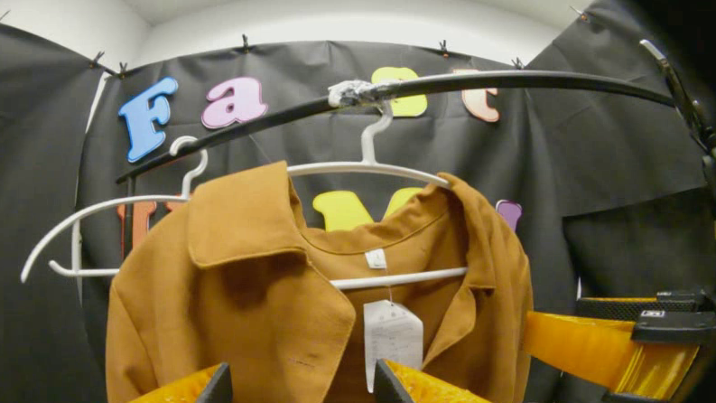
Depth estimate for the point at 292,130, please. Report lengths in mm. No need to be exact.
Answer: 811 mm, roughly.
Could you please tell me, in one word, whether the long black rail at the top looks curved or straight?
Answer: Curved
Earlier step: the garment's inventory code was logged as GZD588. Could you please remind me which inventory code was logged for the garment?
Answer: The inventory code logged for the garment was GZD588.
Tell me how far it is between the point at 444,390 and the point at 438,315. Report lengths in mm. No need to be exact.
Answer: Best guess: 118 mm.
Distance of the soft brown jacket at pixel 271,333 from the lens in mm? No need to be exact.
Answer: About 149 mm.
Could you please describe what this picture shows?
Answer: A brown jacket with a white tag hangs on a white hanger from a black rail, with another white hanger beside it, colourful letters on a black backdrop behind, and orange gripper parts at the edges of the view.
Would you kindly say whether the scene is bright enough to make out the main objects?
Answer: Yes, the scene is lit well enough to make out the main objects clearly.
